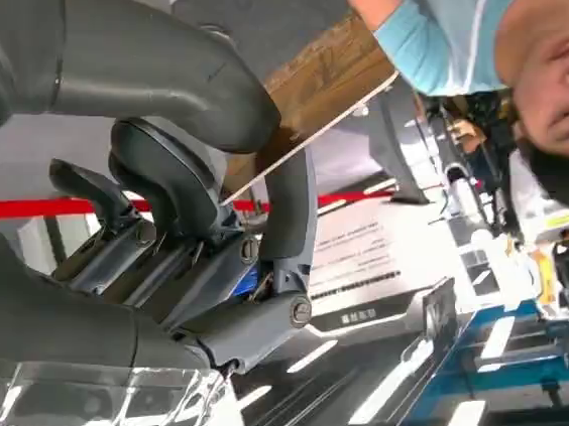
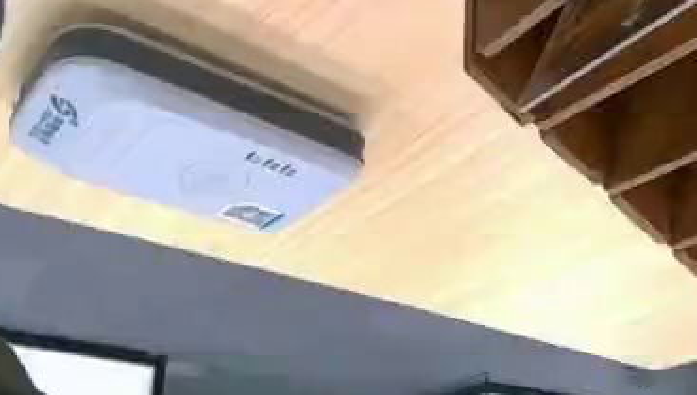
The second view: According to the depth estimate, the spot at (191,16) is 0.32 meters from the camera.
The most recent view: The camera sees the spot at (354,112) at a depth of 0.36 meters.
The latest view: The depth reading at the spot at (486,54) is 0.19 meters.
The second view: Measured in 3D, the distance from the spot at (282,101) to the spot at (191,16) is 0.05 meters.
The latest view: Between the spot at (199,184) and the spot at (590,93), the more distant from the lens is the spot at (199,184).
